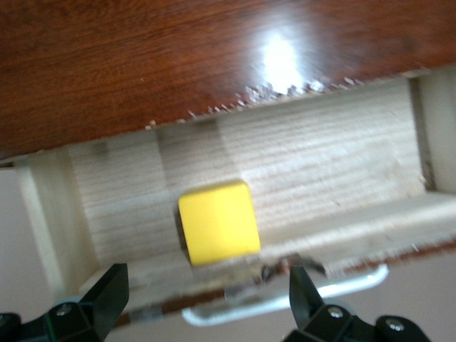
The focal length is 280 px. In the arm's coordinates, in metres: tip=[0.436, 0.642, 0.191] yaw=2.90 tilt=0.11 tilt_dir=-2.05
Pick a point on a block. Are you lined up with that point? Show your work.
Block: at (217, 223)
Going straight down, the gripper lands at: (212, 258)
Error right in the image ≈ 0.003 m
Error up in the image ≈ 0.024 m
Image right, in the arm's axes = (cos(yaw), sin(yaw)) = (cos(2.90), sin(2.90)) = (-0.971, 0.239)
Image up, in the arm's axes = (-sin(yaw), cos(yaw)) = (-0.239, -0.971)
Move = error right * image right + error up * image up = 0.003 * (-0.971, 0.239) + 0.024 * (-0.239, -0.971) = (-0.009, -0.023) m
Goal = tip + move = (0.436, 0.642) + (-0.009, -0.023) = (0.427, 0.619) m
Distance to move = sqrt((-0.009)^2 + (-0.023)^2) = 0.025 m
Lined up (within 0.02 m)? 0.025 >= 0.02, so no
